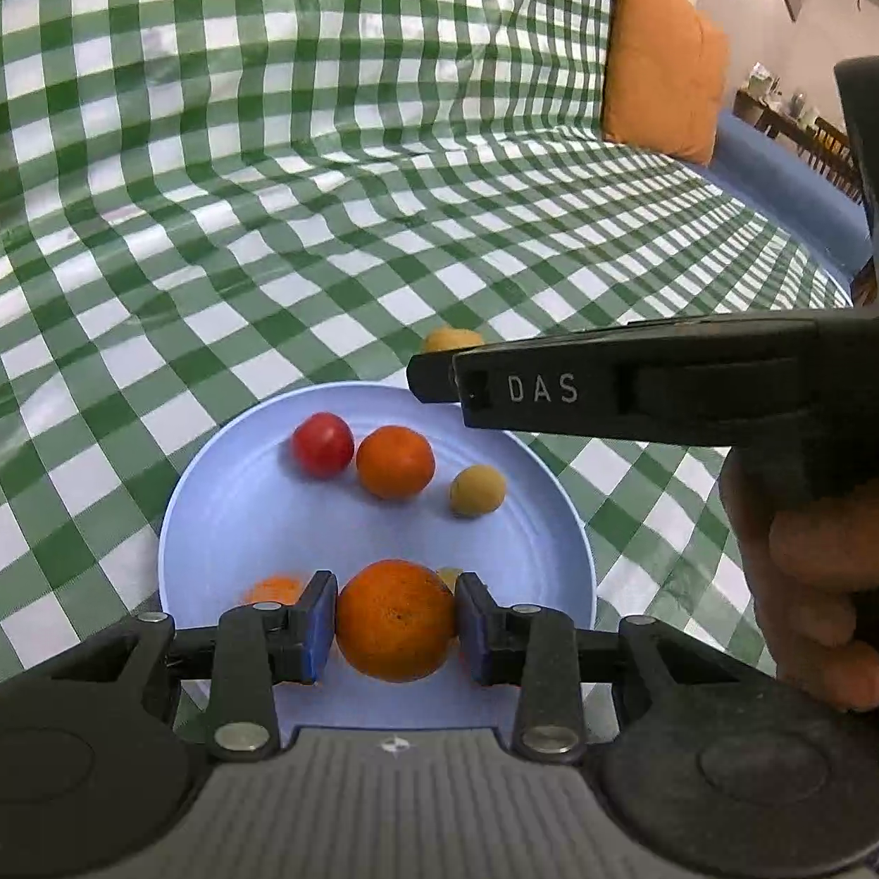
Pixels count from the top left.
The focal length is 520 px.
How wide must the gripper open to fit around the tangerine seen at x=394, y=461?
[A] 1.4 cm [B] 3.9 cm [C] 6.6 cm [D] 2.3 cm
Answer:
B
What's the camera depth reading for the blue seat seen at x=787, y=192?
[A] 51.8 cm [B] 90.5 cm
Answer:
B
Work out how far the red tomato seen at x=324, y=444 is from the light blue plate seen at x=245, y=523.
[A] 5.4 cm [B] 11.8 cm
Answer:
A
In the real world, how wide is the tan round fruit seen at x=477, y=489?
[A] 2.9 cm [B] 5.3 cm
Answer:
A
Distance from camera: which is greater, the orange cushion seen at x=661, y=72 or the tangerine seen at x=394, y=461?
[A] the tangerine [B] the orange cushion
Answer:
B
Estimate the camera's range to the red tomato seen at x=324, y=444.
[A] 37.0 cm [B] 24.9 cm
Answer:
B
